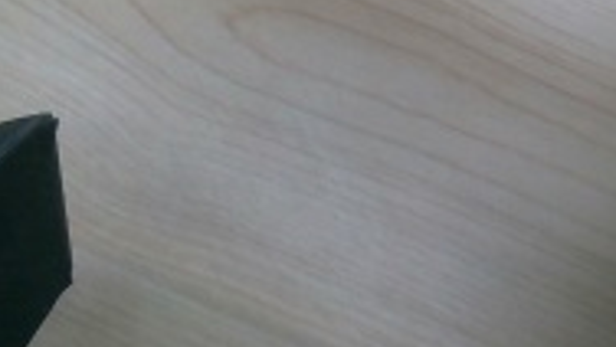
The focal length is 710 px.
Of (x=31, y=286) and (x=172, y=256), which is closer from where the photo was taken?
(x=31, y=286)

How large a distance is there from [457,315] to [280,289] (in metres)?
0.026

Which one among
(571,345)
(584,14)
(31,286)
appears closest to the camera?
(31,286)

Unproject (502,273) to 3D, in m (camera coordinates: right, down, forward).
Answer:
(0.029, 0.015, 0.108)

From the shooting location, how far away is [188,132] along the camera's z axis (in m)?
0.117

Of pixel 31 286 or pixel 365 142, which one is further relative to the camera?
pixel 365 142

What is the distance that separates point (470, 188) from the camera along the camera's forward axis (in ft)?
0.372

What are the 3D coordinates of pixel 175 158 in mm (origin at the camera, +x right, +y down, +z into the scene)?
(-21, -3, 115)

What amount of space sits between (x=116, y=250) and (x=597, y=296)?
72 millimetres

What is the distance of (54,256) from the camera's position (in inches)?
3.28

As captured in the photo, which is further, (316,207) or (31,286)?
(316,207)

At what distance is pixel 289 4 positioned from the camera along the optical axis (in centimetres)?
12.7

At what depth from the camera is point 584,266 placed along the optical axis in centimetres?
10.8

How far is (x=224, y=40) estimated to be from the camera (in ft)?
0.407

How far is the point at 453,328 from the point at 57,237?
0.056 metres

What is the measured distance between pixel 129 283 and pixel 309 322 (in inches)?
1.05

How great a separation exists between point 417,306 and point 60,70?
7.0 cm

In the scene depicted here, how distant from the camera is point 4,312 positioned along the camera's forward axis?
7.5 cm

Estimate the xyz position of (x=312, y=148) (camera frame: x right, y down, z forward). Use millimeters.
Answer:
(1, -4, 116)

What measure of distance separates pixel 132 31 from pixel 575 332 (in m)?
0.087

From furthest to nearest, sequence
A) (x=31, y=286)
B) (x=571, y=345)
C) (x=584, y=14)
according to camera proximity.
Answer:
(x=584, y=14)
(x=571, y=345)
(x=31, y=286)

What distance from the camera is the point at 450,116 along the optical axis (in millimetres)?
118

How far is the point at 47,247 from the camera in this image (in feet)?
0.268
